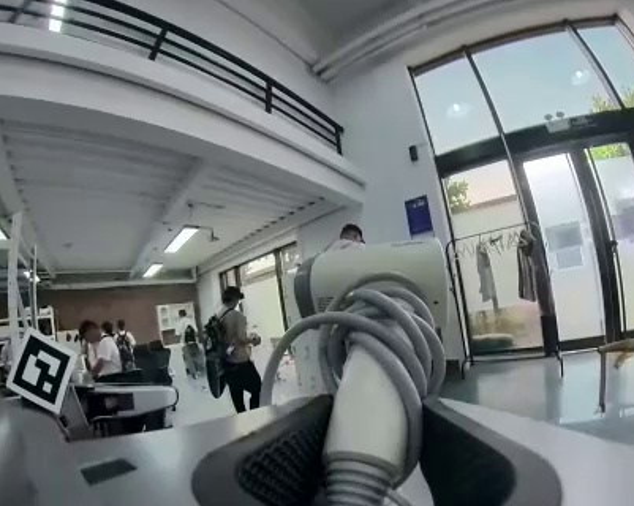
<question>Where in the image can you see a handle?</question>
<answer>x=369, y=421</answer>
